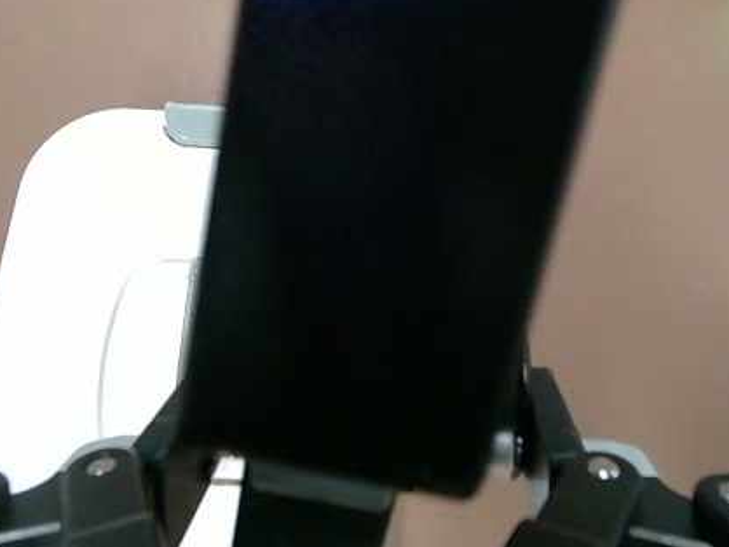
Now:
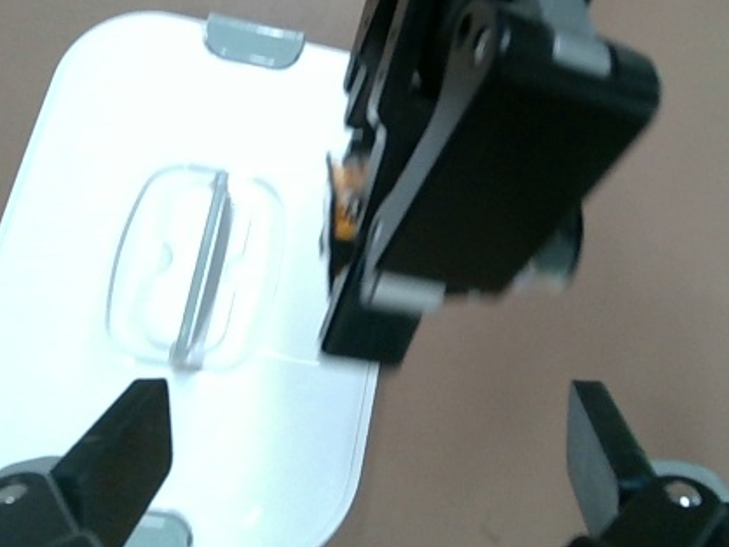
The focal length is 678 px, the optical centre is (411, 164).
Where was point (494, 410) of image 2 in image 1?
hidden
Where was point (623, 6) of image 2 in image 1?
hidden
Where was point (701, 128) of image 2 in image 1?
[692, 129]
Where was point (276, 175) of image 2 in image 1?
hidden
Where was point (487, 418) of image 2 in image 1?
hidden
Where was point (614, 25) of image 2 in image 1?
hidden
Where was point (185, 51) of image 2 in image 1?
[148, 143]
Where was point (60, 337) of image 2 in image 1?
[53, 456]
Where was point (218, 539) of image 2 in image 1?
out of view
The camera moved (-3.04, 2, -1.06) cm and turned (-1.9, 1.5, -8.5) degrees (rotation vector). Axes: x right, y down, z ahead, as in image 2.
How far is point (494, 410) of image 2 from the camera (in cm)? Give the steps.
In image 1: hidden, so can't triangulate
Depth by eye ≈ 56.8 cm
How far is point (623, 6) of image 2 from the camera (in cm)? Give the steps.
In image 1: hidden, so can't triangulate
Depth by eye ≈ 70.8 cm
